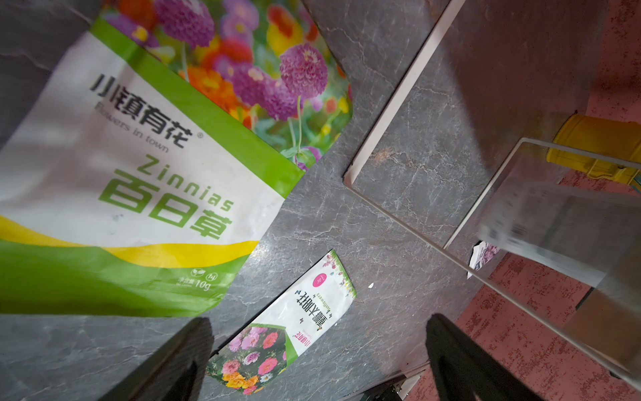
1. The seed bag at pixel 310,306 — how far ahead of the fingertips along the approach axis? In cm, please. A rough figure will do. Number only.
10
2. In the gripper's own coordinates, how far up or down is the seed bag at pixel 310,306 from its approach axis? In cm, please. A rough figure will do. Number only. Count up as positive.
-11
